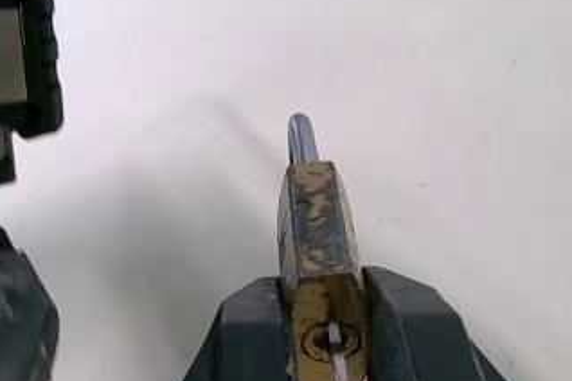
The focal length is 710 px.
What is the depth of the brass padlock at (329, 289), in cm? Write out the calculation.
Physical size ≈ 1.0 cm
Edge pixels: (285, 295), (362, 285)
Size in the image = √((362 − 285)² + (295 − 285)²) = 78 px
Distance = focal length × physical size / size in the image = 710 × 1.0 / 78 = 9.1 cm
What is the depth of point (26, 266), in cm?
14.8
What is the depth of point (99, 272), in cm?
28.7
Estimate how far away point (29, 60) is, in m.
0.140
